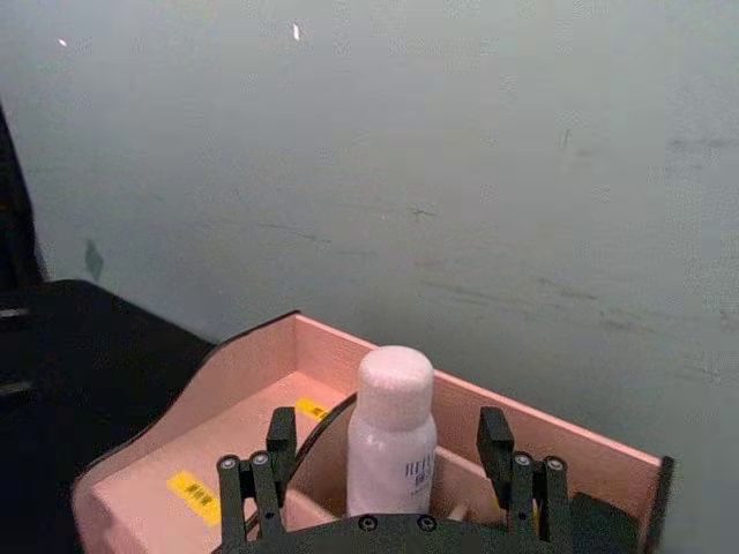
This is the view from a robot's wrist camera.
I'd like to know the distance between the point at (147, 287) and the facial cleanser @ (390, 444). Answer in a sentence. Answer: That's roughly 58.9 cm.
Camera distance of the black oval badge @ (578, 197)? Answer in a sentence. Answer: This photo doesn't show any black oval badge.
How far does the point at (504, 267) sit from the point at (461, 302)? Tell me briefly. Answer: ~5.0 cm
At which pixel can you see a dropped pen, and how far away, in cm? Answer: I'd need a view that shows the dropped pen, and this one doesn't.
